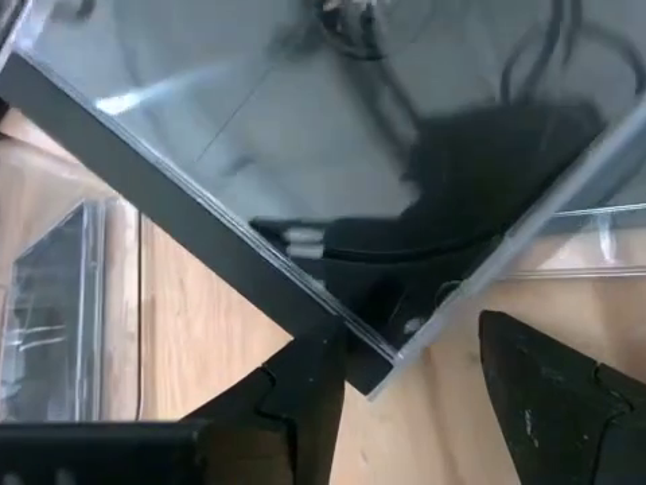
Find which of the point at (211, 182) and the point at (510, 460) lies farther from the camera. point at (211, 182)
Looking at this photo, what's the depth of the point at (486, 240)? Report lengths in centimetres. 9.5
At what distance from the camera does the point at (493, 224) appear? Report lengths in centimetres. 9.5
Guess how far the point at (113, 57) is from the lens. Report lengths in centimetres. 11.4
Does the point at (291, 253) appear closer to the camera than the point at (513, 334) in this picture? no
How distant is the point at (291, 253) from the point at (113, 57)? Report lengths in centimetres. 6.6
For the log: distance between the point at (486, 240) and the point at (510, 460)? Report lengths in centimetres. 4.9
